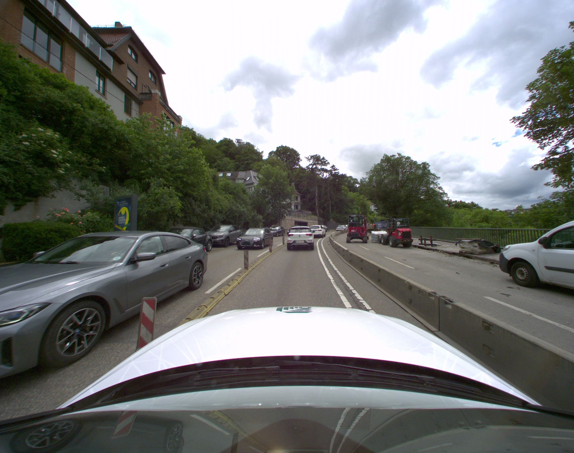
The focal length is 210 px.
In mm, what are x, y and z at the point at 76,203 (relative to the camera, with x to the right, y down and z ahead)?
(-11635, -1154, 11623)

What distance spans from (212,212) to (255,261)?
35.9 feet

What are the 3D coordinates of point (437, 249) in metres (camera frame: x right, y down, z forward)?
(8.59, 1.38, 12.55)

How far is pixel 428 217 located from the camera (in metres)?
34.2

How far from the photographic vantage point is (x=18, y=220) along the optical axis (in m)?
9.28

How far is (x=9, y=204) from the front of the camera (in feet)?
27.0

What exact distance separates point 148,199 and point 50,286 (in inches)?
423

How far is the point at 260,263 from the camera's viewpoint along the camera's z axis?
29.9 feet

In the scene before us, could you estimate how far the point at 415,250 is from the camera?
1264 cm

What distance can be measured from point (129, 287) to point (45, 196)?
11091mm

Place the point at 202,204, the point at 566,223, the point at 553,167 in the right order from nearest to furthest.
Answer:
the point at 566,223
the point at 553,167
the point at 202,204

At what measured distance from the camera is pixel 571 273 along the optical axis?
14.5ft

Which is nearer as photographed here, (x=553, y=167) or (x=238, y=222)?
(x=553, y=167)

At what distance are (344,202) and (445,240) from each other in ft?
173

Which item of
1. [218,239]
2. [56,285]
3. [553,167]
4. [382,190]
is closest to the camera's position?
[56,285]

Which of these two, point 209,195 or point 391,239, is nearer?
point 391,239

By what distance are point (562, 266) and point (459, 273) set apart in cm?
242

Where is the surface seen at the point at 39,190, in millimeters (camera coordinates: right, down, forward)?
(-10616, -1465, 9065)

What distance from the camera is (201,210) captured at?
17175mm

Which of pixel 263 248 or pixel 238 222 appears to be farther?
pixel 238 222

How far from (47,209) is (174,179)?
21.1 ft

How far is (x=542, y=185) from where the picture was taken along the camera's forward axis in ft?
38.9

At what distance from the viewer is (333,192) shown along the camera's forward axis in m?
63.8
